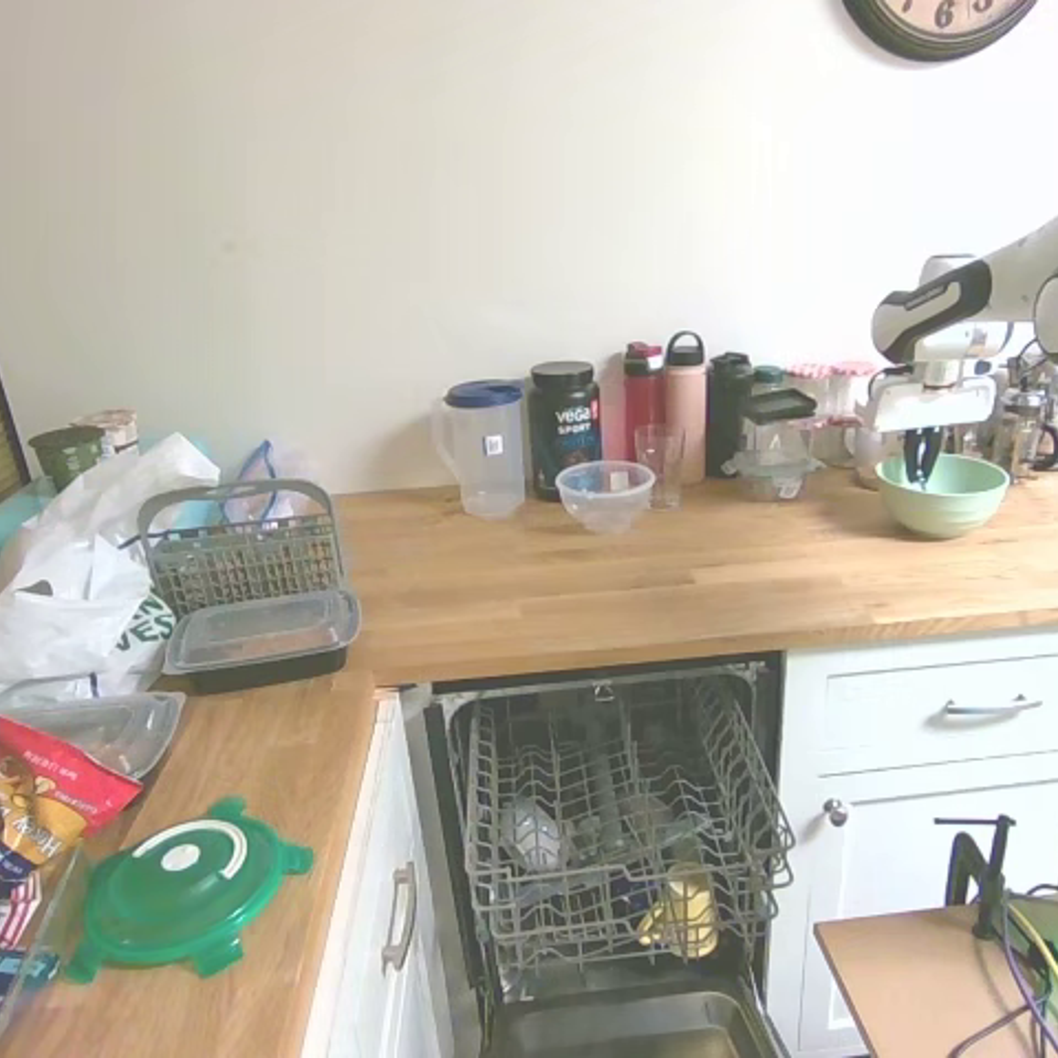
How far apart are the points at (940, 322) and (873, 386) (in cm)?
24.1
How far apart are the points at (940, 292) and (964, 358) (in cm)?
16.4
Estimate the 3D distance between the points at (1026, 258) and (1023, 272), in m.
0.014
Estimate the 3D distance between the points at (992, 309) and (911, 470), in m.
0.423
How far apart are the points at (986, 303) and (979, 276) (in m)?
0.031
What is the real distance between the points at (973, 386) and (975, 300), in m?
0.350
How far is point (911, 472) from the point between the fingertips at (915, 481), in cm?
2.0
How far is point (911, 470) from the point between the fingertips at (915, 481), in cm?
2.3
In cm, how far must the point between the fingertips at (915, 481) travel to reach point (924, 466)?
3.3
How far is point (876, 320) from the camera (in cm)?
118.2
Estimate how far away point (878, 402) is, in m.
1.293
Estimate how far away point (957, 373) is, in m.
1.267
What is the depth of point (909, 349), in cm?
114.7
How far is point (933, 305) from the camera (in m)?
1.064
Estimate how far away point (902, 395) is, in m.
1.294
